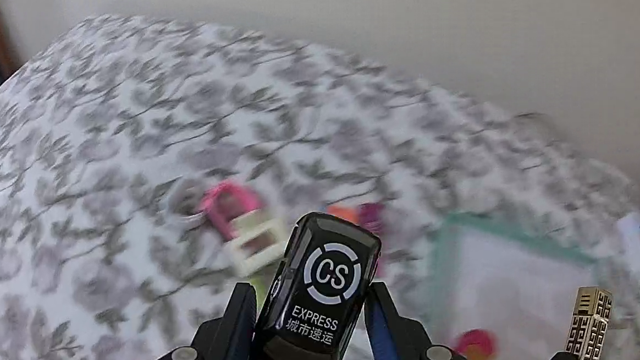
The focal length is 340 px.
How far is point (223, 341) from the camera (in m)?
0.081
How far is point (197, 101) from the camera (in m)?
0.434
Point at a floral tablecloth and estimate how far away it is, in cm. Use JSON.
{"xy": [89, 158], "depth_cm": 37.0}
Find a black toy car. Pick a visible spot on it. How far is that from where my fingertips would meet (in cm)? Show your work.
Where the fingertips would meet: pixel (306, 293), depth ≈ 13.1 cm
Black toy car: pixel (317, 312), depth ≈ 9.9 cm
Ahead = object depth - fingertip depth = 9.9 - 13.1 = -3.2 cm
Right of the fingertips ≈ 0.3 cm
Down from the fingertips ≈ -0.2 cm
Distance = sqrt(ahead^2 + right^2 + down^2) = sqrt((-3.2)^2 + 0.3^2 + (-0.2)^2) = 3.2 cm
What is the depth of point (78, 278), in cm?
28.6
